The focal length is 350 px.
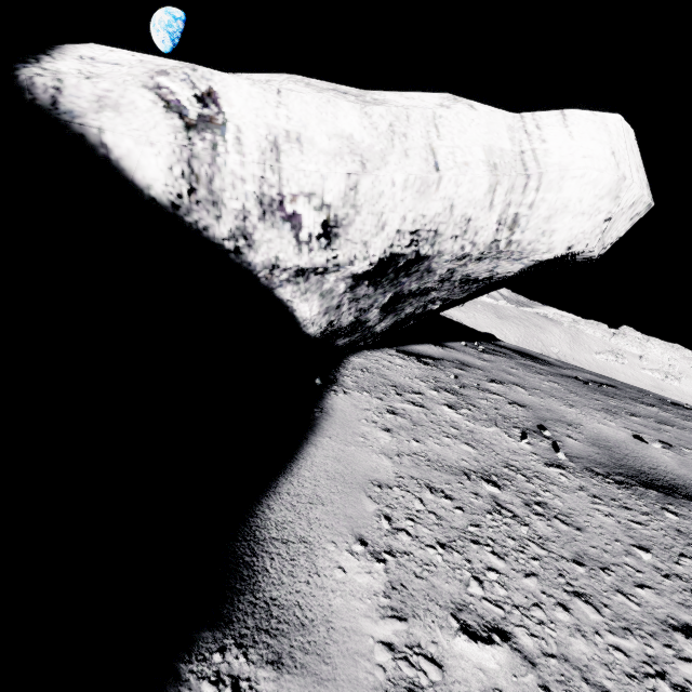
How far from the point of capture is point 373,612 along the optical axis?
105 cm

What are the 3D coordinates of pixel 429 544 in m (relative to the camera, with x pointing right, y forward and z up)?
(0.33, 1.34, -0.77)

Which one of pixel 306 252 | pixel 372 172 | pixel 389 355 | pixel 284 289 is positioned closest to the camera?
pixel 372 172

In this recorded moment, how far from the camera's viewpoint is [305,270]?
2.35m

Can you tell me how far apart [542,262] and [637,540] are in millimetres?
1932

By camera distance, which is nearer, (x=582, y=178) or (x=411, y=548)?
(x=411, y=548)

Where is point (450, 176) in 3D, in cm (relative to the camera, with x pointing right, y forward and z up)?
(66, 218, 107)

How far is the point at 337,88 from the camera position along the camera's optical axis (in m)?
2.56

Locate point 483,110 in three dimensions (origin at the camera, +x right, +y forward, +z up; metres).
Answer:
(0.98, 2.45, 1.67)

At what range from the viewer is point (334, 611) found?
1.04 meters

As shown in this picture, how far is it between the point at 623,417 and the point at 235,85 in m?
4.08

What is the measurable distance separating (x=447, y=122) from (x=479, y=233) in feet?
2.50

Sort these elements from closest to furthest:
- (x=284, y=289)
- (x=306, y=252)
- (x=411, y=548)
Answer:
1. (x=411, y=548)
2. (x=306, y=252)
3. (x=284, y=289)

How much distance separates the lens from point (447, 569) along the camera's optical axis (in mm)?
1248

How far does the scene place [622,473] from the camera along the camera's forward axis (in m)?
2.16

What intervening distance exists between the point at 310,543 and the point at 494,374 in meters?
3.08

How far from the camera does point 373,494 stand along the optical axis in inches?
61.4

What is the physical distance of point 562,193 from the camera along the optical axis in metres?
2.33

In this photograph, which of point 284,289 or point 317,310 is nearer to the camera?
point 284,289

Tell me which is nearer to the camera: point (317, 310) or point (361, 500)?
point (361, 500)

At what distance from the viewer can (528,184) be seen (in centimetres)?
231

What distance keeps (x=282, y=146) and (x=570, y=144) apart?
191 centimetres

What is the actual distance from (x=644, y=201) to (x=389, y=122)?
6.53ft
